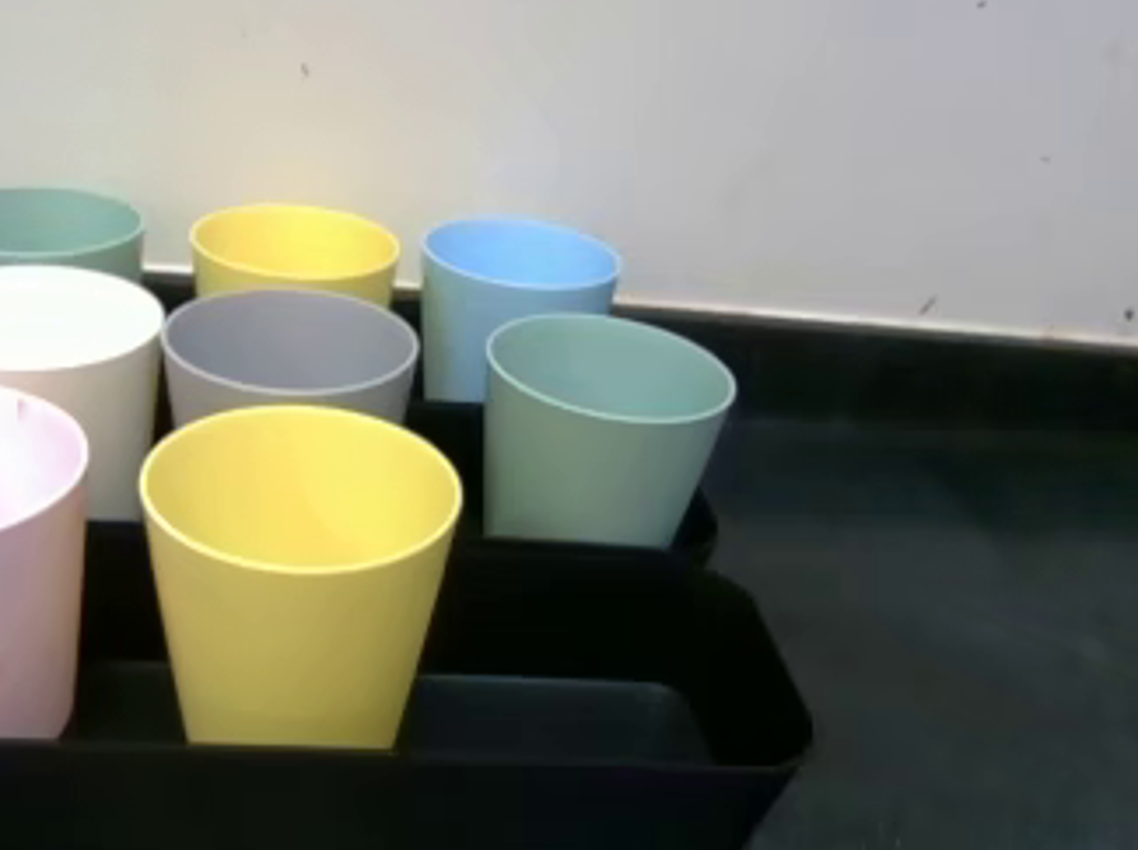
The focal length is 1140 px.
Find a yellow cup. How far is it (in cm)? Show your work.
Location: (299, 498)
Edges: (301, 407), (301, 743)
Apparent size = 743 - 407 = 336 px
Real size ≈ 8.6 cm
Distance = focal length × real size / apparent size = 1140 × 8.6 / 336 = 29.2 cm
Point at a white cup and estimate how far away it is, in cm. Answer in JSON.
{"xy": [40, 330], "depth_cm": 36.3}
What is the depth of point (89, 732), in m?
0.317
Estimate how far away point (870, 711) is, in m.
0.362
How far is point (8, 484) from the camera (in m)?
0.304
